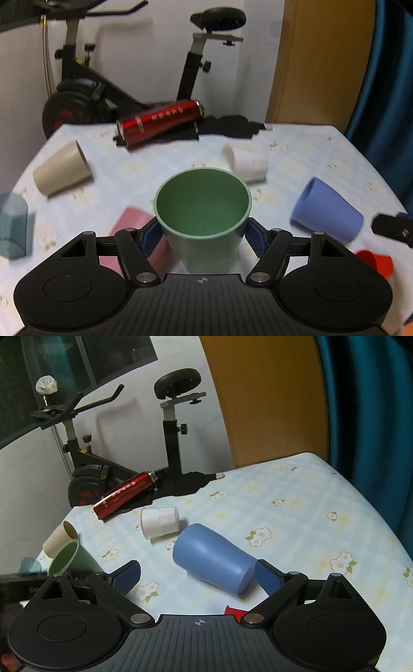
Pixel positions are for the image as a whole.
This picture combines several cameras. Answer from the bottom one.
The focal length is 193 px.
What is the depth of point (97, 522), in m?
0.506
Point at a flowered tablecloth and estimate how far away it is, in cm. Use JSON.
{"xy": [297, 517], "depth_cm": 31.8}
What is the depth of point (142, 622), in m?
0.054
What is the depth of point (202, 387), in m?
0.898
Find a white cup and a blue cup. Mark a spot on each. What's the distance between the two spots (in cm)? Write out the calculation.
White cup: pixel (160, 522), depth ≈ 34.9 cm
Blue cup: pixel (211, 558), depth ≈ 23.3 cm
Difference across the image ≈ 9.8 cm
Depth difference = 34.9 − 23.3 = 11.6 cm
Straight-line distance = √(difference across the image² + depth difference²) = √(9.8² + 11.6²) = 15.2 cm
